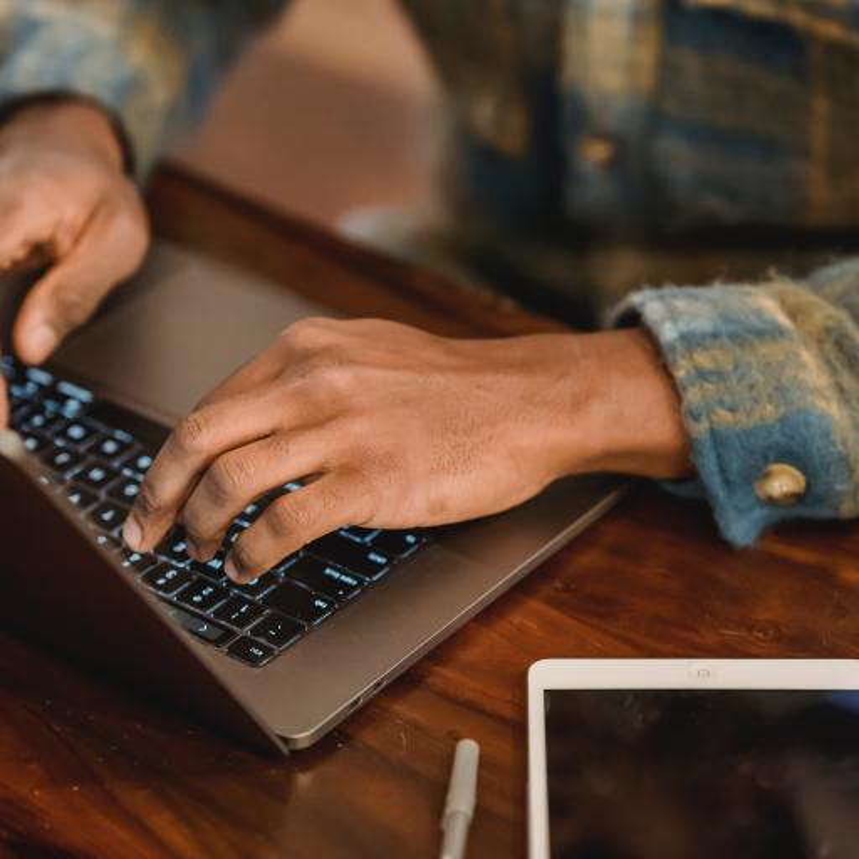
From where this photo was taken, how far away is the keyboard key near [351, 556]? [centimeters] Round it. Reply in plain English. Approximately 81 cm.
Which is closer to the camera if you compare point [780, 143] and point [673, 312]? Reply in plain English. Going with point [673, 312].
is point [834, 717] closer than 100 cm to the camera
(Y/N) Y
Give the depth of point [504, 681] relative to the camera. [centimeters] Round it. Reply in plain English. Around 78 cm.
